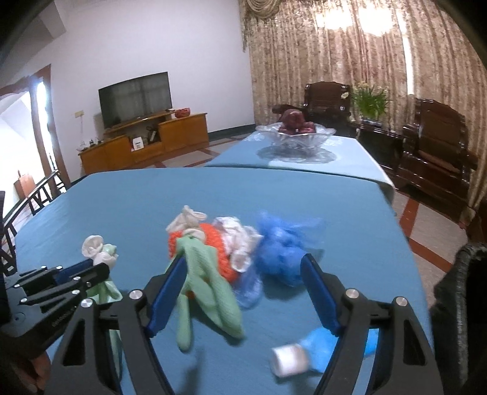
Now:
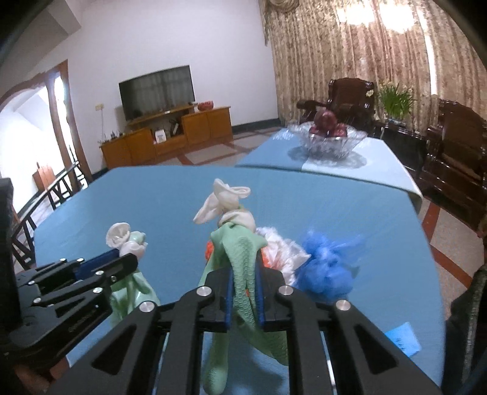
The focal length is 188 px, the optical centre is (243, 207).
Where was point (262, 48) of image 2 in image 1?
[240, 55]
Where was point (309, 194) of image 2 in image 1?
[274, 187]
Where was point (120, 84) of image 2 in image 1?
[100, 90]
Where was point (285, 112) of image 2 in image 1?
[261, 117]
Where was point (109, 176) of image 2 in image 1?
[86, 181]
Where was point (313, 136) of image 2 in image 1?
[280, 134]
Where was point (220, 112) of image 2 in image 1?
[197, 119]
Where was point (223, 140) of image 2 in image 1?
[199, 147]
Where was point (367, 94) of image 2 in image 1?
[342, 96]
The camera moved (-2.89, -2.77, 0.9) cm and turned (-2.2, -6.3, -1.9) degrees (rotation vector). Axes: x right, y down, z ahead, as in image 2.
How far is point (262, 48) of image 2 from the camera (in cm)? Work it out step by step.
Same point in image 1: (240, 55)
Lens distortion: too large to triangulate
Estimated depth: about 276.5 cm
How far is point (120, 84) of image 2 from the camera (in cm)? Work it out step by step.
Same point in image 1: (100, 90)
Lens distortion: too large to triangulate
Estimated depth: about 183.2 cm
